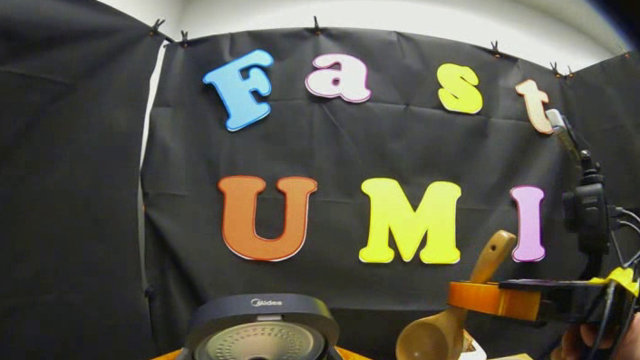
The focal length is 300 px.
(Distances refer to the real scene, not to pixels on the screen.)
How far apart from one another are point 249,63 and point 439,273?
1028 millimetres

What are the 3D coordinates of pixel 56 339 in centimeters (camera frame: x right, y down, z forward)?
(-67.5, 44.0, 39.6)

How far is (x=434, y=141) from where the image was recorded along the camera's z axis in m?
0.905

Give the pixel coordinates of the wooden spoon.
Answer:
(444, 325)

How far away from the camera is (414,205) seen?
34.34 inches

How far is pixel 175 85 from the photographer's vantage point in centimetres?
93.3

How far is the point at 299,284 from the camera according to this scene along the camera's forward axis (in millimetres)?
809

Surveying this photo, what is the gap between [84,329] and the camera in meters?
0.495

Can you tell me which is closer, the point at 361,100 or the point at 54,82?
the point at 54,82

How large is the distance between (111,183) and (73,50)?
1.680 feet

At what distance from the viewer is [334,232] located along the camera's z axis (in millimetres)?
861

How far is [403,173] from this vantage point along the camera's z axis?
898mm

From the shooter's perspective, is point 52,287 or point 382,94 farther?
point 382,94

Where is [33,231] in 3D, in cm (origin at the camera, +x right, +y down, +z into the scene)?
(-68.2, 10.1, 42.7)

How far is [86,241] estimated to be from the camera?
1.917 ft

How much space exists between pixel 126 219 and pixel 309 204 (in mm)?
582

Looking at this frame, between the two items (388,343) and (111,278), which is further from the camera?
(388,343)

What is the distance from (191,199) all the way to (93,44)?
2.305 ft
